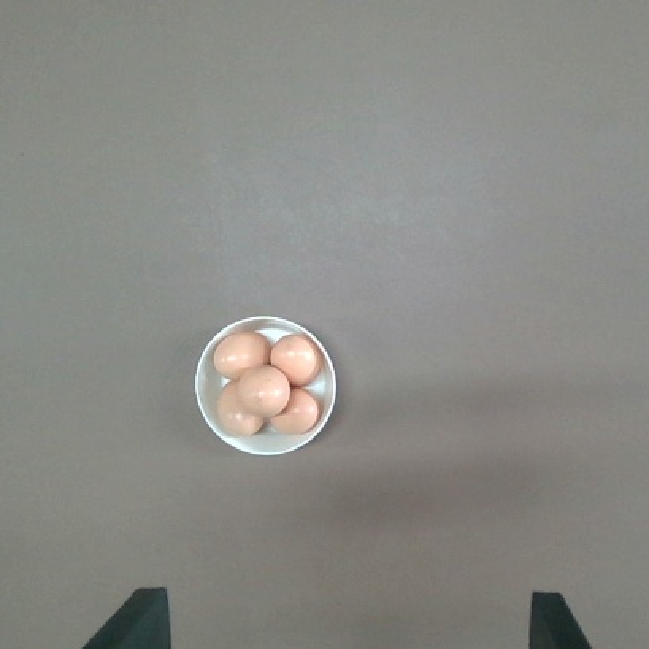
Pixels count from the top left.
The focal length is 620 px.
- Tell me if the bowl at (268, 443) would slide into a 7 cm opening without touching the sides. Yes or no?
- no
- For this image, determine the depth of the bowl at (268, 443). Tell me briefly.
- The z-distance from the camera to the bowl at (268, 443) is 0.536 m.
